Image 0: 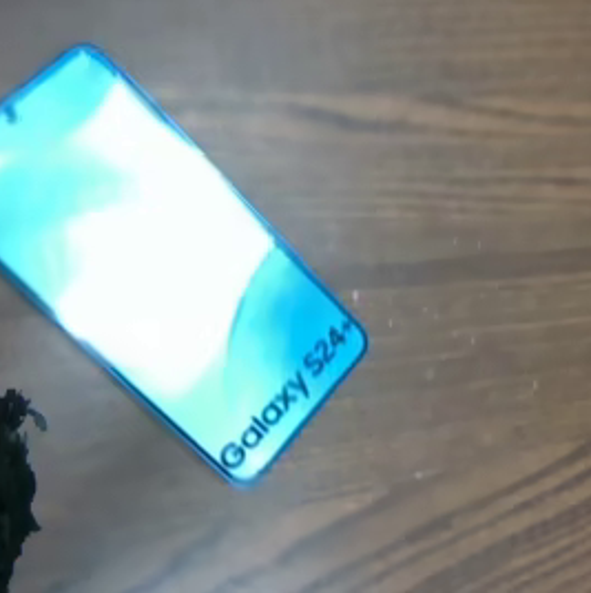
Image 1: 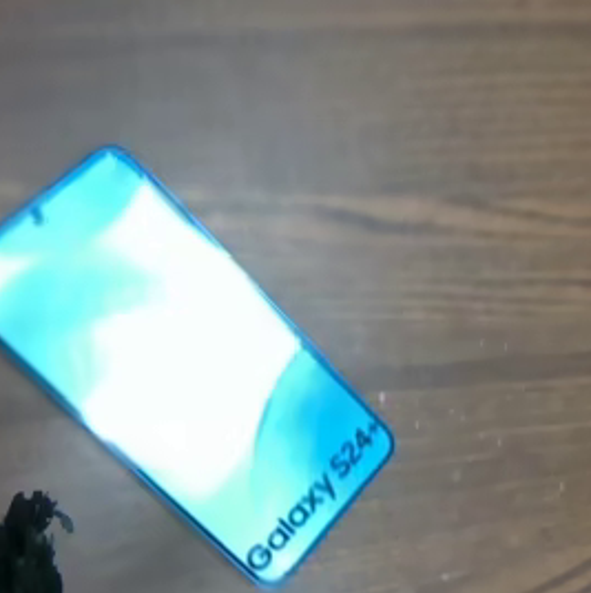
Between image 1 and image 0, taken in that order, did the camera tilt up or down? Down.
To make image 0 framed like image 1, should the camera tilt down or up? Up.
